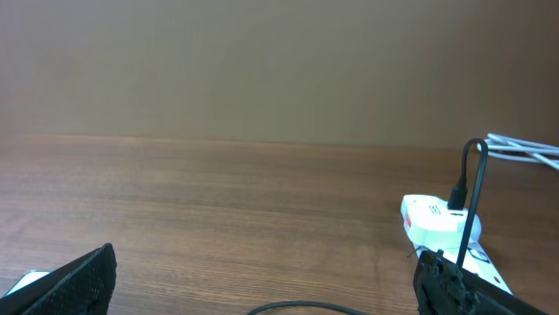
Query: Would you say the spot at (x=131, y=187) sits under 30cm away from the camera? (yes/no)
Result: no
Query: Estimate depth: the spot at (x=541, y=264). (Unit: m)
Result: Estimated at 0.352m.
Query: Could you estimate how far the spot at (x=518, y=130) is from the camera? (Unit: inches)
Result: Close to 23.3in.
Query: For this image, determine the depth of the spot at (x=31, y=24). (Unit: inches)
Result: I'd say 22.7in.
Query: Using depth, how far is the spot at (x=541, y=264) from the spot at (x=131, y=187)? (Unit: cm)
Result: Straight line: 54.1cm.
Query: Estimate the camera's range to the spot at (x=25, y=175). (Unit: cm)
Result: About 51.8cm from the camera.
